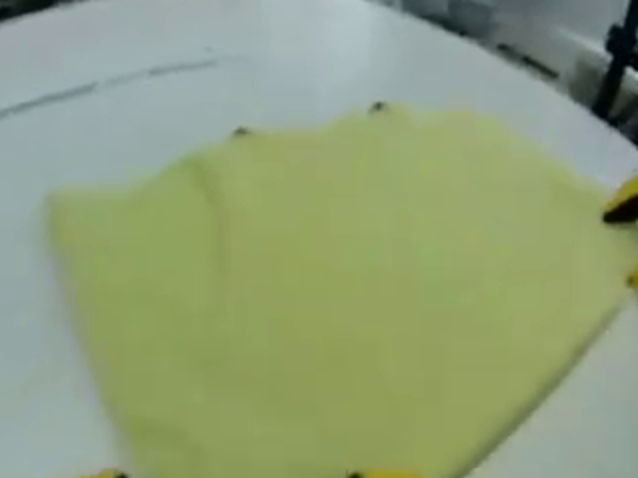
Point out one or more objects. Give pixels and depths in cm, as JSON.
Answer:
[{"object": "pale yellow garment", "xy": [361, 309], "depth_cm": 17.1}]

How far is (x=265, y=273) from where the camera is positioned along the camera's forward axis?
6.94 inches

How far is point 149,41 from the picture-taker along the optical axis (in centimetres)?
45.3

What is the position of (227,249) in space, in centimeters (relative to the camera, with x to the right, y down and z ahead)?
(-4.0, 0.4, 18.3)

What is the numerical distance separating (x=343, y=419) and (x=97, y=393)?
89 millimetres

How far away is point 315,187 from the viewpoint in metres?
0.231

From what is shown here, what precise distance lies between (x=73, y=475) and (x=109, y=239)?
0.106 metres

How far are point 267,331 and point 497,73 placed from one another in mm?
550

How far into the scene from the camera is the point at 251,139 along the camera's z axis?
0.872ft

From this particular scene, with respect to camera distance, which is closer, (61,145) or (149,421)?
(149,421)

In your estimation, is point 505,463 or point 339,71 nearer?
point 505,463

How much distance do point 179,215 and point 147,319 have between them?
0.210 ft

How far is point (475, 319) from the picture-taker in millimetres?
181

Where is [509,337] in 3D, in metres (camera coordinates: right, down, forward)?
(0.088, 0.041, 0.177)

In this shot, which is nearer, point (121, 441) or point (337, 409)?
point (121, 441)

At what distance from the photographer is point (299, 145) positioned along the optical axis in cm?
26.7

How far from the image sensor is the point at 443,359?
0.163 m

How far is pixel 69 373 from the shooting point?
0.133 metres
